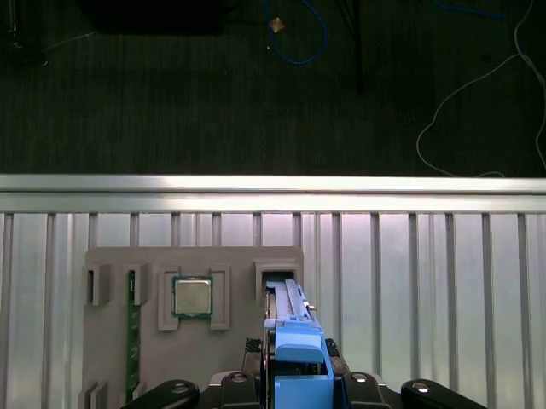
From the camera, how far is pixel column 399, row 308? It's 34.3cm away.
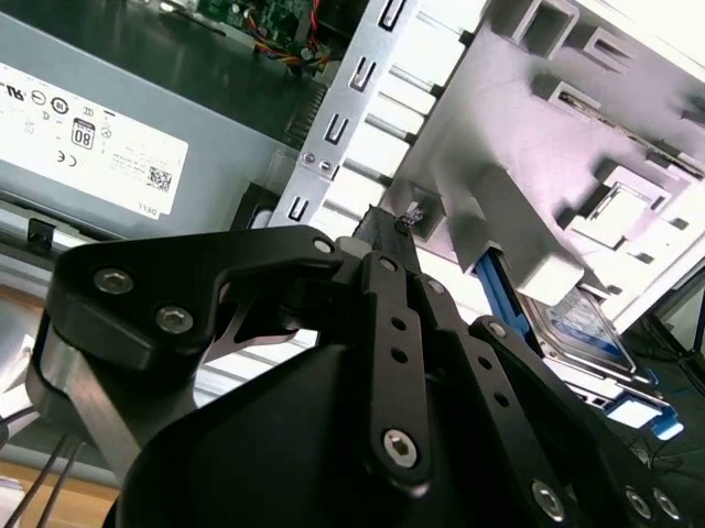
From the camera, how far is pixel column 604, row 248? It's 37.8cm away.
